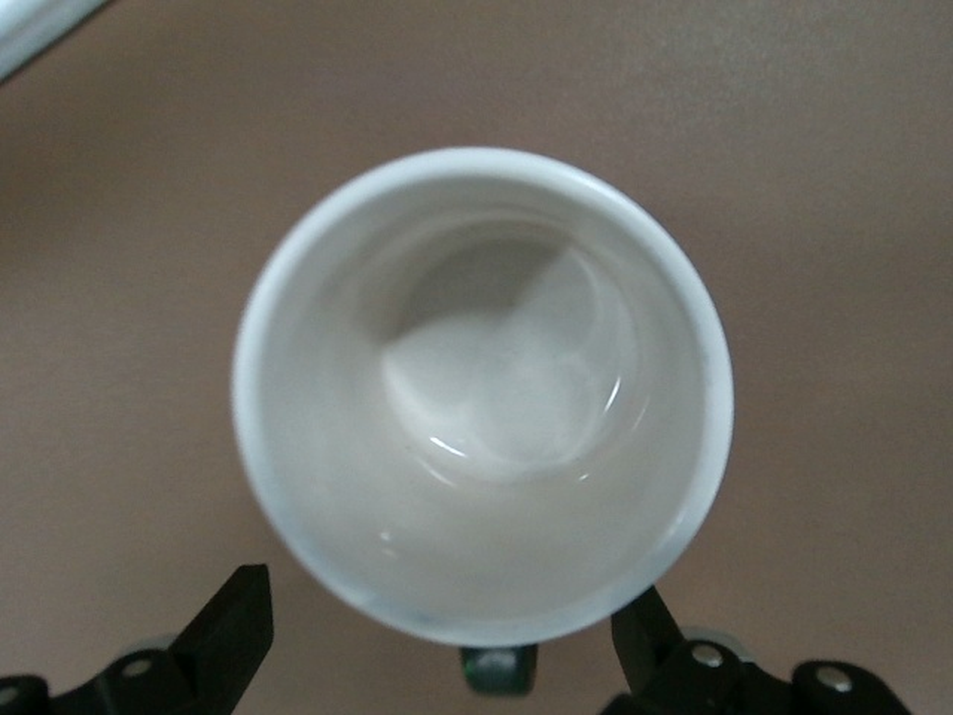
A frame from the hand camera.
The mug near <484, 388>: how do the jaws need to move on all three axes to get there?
I can touch the mug near <484, 388> with my fingertips by moving 0.013 m to the right, 0.046 m up and 0.038 m forward.
